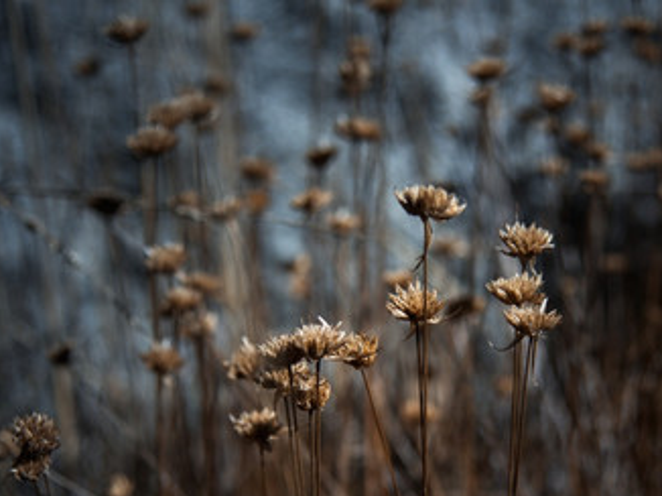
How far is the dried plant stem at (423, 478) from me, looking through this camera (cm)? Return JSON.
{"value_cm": 30.2}
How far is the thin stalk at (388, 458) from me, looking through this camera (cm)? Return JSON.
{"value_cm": 33.8}
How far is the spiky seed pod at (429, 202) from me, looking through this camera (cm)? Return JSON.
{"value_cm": 35.7}
